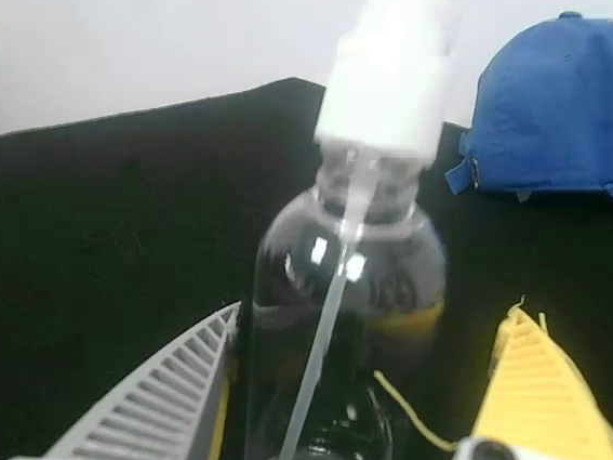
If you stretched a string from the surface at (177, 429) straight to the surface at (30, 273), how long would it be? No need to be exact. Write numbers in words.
Twenty centimetres.
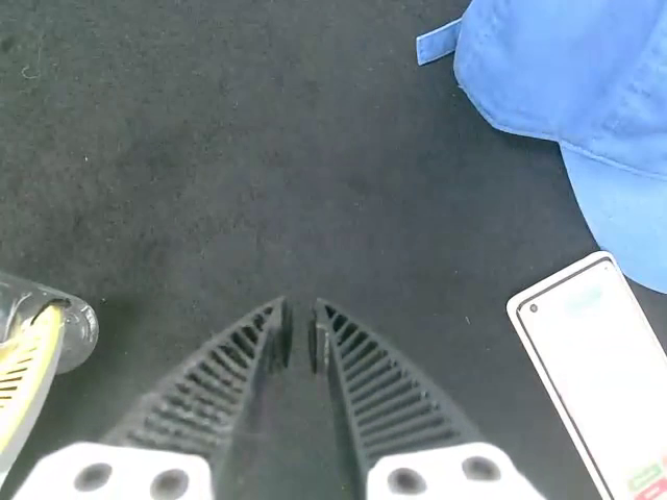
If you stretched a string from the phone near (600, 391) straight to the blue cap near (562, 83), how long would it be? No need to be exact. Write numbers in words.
Seventeen centimetres.
